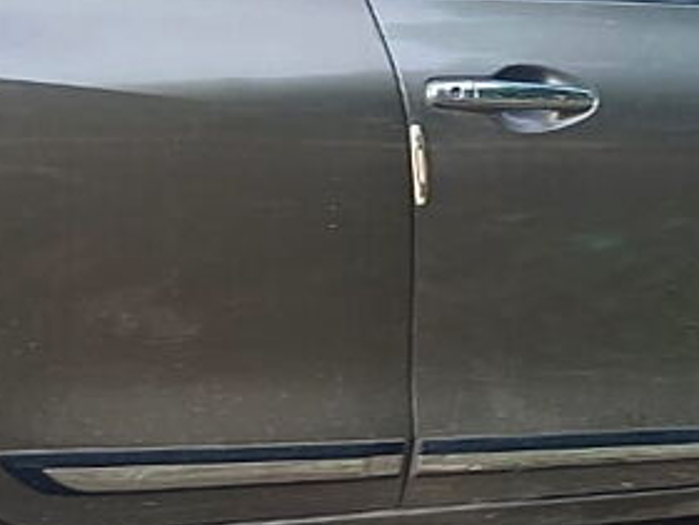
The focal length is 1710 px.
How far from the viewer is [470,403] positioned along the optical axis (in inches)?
116

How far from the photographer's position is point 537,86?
2827mm

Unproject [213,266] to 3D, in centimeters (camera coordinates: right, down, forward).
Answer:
(-22, 1, 276)

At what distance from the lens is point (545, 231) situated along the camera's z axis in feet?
9.43

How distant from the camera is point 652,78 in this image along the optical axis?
2.90 m

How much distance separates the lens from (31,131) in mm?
2622

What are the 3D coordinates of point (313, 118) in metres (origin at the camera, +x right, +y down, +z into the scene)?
(-0.06, -0.23, 2.73)

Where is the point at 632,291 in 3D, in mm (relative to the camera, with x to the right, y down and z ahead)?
(492, 50, 2969)

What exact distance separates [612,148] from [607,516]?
2.38 ft

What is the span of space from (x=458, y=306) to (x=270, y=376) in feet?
1.10

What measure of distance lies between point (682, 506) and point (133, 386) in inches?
42.9

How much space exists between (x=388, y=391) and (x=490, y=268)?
0.27 m

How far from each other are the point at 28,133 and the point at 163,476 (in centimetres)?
63

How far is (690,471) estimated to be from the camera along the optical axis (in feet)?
10.3

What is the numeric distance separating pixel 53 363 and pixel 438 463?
0.70m

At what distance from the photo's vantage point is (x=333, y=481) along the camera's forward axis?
2.95 metres

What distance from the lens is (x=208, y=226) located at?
108 inches

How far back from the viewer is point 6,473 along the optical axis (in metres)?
2.79

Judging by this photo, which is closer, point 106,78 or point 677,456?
point 106,78
